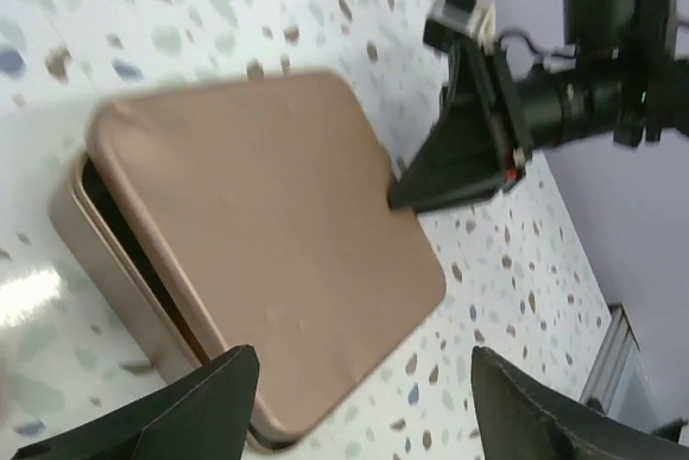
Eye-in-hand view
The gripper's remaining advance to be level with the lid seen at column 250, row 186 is 120 mm.
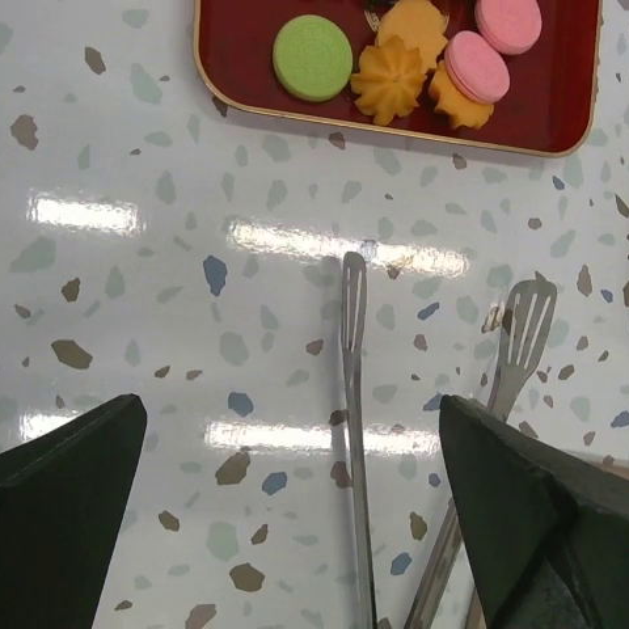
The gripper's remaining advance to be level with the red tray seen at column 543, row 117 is 230 mm.
